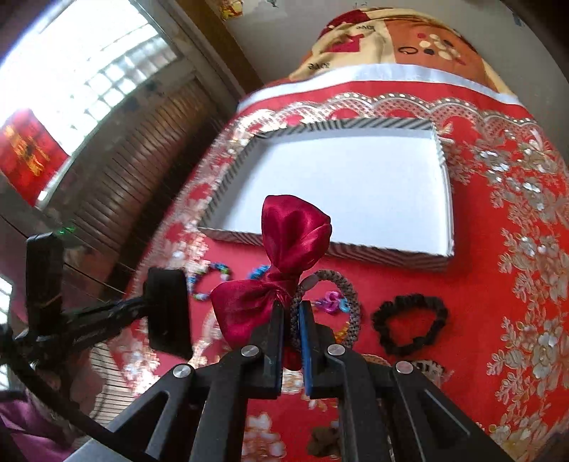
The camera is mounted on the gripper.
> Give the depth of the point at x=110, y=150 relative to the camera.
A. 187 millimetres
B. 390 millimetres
B.
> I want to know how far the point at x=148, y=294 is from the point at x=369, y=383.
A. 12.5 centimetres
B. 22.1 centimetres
B.
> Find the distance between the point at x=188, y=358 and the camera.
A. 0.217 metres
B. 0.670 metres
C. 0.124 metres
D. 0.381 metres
A.
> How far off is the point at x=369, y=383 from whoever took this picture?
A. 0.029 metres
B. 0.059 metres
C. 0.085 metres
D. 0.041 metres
B.
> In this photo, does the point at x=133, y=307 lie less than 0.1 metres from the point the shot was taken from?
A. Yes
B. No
B.
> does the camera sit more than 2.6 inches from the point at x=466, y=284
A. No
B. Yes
B.
